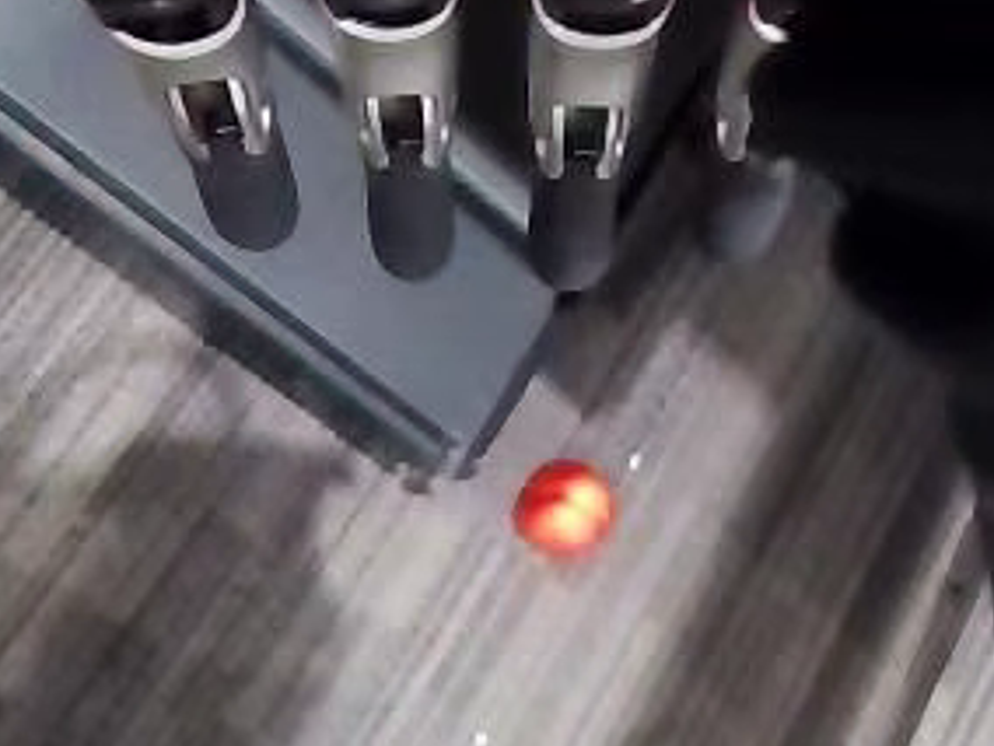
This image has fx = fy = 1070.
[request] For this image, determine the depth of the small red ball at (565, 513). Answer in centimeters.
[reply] 65.4 centimeters
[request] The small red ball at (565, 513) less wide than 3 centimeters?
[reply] no
